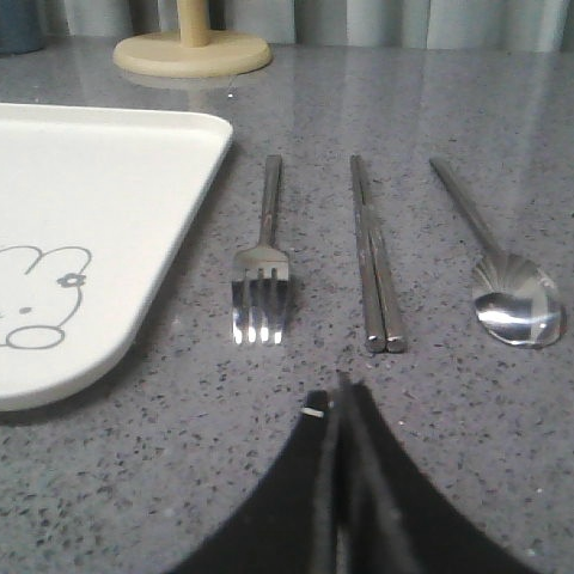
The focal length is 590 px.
Is the spoon at <504, 281> leftward or rightward of the gripper?
right
What is the separation between the fingertips and the silver fork at <263, 256>? Answer in meters. Just the number.
0.138
How much does the wrist need to advance for the fingertips to be even with the spoon at <504, 281>? Answer in meters. Just the number.
0.144
